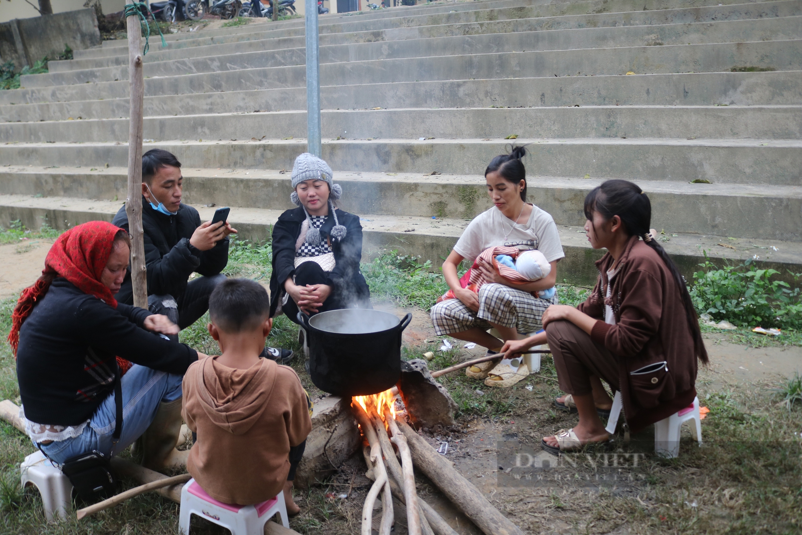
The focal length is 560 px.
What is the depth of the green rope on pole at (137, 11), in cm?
279.3
